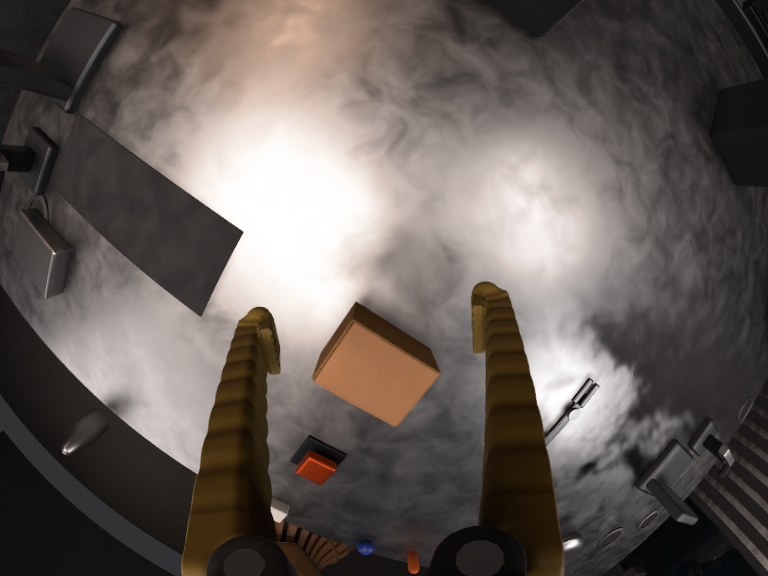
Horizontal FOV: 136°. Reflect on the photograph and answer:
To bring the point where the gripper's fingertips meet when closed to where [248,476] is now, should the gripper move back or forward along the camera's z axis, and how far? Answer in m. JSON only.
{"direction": "back", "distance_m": 0.156}

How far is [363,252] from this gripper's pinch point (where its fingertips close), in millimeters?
181

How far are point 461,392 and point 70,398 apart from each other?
7.983 feet

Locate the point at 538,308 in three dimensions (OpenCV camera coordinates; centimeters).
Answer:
(22.0, 2.9, 42.5)

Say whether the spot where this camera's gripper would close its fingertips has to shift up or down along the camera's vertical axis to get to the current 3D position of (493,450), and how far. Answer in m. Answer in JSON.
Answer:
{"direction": "down", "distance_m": 0.021}

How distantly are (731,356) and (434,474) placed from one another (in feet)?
2.777

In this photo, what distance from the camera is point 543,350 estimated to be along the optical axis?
440 mm

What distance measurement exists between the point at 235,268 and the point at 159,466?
6.370 feet

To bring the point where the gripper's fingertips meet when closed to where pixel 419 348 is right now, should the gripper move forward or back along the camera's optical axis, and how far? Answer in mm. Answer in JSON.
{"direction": "forward", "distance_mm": 163}

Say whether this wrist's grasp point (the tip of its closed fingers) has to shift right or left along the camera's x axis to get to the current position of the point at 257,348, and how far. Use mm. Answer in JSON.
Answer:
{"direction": "left", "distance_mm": 65}

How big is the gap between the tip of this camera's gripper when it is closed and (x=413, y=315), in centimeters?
19.3

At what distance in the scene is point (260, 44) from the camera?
32.9 centimetres

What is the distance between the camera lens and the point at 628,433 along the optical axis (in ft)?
1.637

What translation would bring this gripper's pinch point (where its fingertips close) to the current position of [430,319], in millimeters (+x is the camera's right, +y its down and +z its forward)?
(69, 18, 189)

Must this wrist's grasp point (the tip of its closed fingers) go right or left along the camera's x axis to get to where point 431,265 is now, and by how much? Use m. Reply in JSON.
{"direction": "right", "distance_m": 0.068}

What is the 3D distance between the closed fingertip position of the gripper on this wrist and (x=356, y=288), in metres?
0.180

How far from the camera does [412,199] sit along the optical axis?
0.387m

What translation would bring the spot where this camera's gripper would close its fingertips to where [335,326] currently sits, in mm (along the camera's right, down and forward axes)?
(-56, 27, 186)

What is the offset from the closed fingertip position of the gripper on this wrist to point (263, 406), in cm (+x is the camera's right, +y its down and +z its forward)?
(-5.0, 3.4, -9.1)

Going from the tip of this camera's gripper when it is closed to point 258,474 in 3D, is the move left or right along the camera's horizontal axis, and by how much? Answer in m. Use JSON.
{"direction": "left", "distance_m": 0.032}
